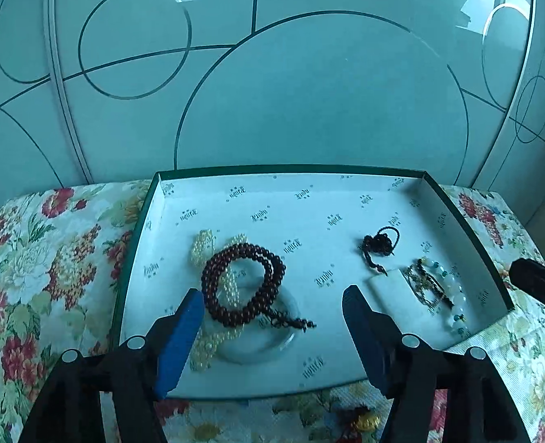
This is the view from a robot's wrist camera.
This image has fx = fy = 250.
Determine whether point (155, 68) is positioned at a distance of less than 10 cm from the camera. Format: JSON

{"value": false}

